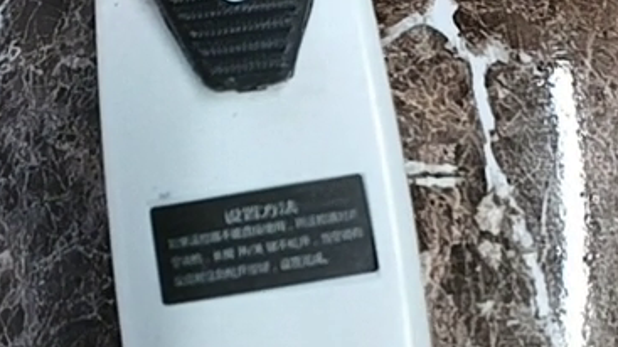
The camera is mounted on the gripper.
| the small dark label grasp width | 1.6 centimetres. |
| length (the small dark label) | 3.6 centimetres. |
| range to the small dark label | 9.5 centimetres. |
